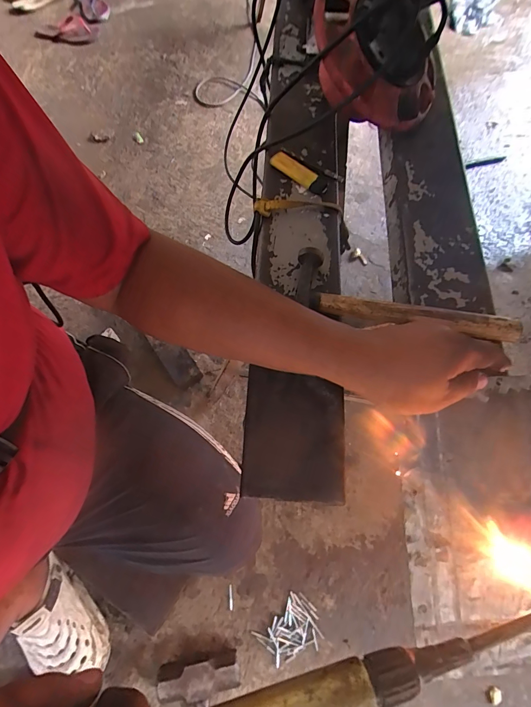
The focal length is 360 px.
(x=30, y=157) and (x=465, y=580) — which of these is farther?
(x=465, y=580)

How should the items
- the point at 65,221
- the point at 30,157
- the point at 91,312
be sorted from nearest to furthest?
the point at 30,157
the point at 65,221
the point at 91,312

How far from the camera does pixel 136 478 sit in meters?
0.47

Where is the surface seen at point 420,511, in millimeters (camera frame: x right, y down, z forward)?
(141, 144, 324)

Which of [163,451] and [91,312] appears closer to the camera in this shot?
[163,451]

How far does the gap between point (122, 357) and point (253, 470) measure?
0.980 ft

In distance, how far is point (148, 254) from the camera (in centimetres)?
32.9

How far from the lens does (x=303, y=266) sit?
16.09 inches

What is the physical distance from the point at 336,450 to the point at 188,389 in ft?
1.96

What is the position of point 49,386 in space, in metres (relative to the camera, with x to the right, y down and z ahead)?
(-0.223, 0.034, 0.368)

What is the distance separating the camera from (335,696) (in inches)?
7.94

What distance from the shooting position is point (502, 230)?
3.826 ft

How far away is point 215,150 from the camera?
3.666 feet

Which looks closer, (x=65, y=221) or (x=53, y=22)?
(x=65, y=221)

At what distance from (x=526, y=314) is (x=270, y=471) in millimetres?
1032

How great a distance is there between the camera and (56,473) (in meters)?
0.34

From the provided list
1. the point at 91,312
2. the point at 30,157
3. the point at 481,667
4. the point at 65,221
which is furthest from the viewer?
the point at 91,312

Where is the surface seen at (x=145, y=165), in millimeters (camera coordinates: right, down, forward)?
(-372, -582, 1107)

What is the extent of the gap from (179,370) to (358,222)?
2.300 feet

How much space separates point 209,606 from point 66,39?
71.25 inches

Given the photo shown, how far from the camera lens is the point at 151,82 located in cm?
120.3

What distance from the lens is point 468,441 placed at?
1.097 feet

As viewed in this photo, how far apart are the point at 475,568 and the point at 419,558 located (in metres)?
0.05
